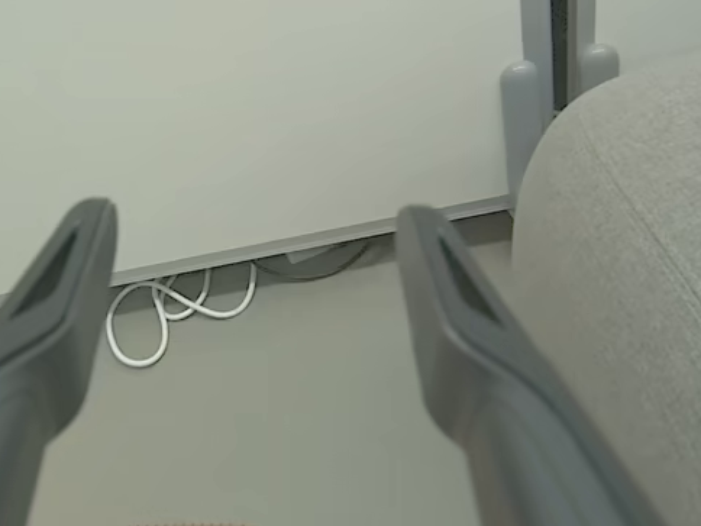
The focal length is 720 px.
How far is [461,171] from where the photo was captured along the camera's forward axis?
817mm

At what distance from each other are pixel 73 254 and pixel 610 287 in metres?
0.326

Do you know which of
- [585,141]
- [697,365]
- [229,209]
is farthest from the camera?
[229,209]

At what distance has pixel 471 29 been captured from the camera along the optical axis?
71.4 centimetres

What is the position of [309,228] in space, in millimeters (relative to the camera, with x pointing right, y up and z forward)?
(-50, 43, 841)

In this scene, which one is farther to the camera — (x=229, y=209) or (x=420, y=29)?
(x=229, y=209)

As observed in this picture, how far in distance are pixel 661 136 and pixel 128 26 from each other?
49.8 centimetres

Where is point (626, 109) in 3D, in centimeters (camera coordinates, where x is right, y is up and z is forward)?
(16.5, 9.3, 43.8)

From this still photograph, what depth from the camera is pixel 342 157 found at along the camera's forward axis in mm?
786

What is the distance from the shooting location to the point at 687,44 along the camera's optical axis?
757 millimetres

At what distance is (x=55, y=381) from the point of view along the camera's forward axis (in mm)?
81

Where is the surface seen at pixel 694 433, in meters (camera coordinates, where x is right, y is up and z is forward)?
(0.132, -0.065, 0.297)

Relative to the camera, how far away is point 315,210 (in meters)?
0.826

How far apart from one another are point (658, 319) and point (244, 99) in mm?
506

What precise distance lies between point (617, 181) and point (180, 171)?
1.657 feet

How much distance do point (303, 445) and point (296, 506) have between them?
0.213 ft

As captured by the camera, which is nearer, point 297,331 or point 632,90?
point 632,90

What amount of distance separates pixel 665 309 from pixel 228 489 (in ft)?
1.572

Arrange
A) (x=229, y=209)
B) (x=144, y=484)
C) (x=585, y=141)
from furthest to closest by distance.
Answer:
(x=229, y=209) → (x=144, y=484) → (x=585, y=141)

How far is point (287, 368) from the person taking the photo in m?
0.795

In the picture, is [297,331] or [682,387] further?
[297,331]

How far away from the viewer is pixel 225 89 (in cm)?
71.9

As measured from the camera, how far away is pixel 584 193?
416 millimetres
